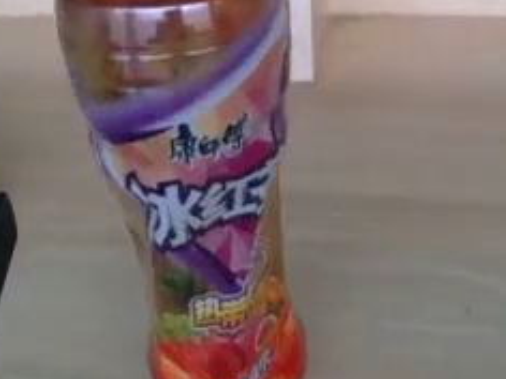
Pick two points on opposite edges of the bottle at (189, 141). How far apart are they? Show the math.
True span ≈ 5.6 cm
Edges: (91, 147), (286, 136)
Span in the image = sqrt((286 - 91)^2 + (147 - 136)^2) = 195 px
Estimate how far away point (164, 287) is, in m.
0.235
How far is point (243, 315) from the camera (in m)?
0.243
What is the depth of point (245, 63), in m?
0.177
